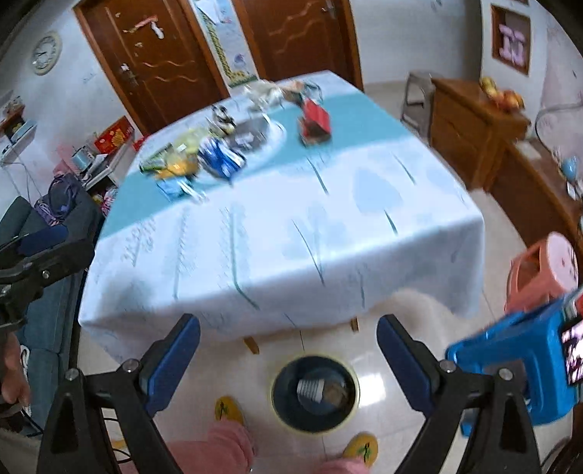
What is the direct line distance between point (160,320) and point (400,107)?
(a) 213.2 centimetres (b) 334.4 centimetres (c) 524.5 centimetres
a
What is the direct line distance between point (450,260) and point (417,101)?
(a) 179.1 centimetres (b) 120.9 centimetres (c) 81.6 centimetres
a
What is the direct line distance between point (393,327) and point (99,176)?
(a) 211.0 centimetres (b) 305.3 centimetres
a
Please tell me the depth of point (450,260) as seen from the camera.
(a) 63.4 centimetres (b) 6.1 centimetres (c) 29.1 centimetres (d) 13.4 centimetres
c
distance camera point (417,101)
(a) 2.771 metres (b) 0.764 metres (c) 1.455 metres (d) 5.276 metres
c
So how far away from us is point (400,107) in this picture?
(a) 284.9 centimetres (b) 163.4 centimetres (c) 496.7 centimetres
b
